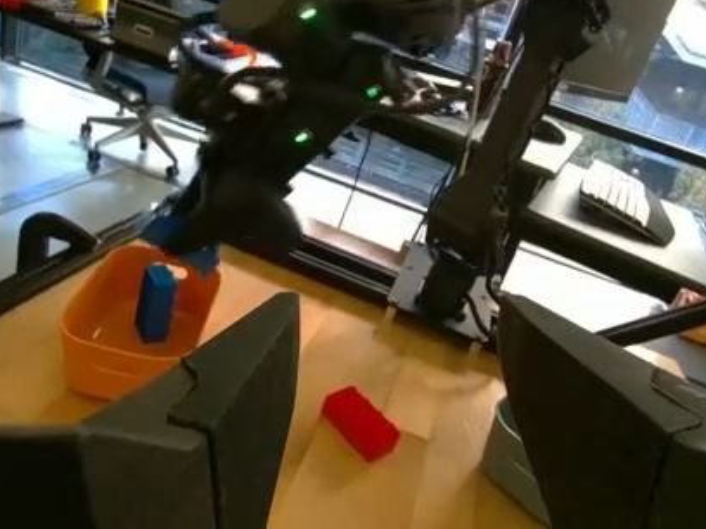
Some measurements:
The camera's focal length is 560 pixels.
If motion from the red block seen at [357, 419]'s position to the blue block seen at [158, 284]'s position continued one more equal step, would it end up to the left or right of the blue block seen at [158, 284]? left
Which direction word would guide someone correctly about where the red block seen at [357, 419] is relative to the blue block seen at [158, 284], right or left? right
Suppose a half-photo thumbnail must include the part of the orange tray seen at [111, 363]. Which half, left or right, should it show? left
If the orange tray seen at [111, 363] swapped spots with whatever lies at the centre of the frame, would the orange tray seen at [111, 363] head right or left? right
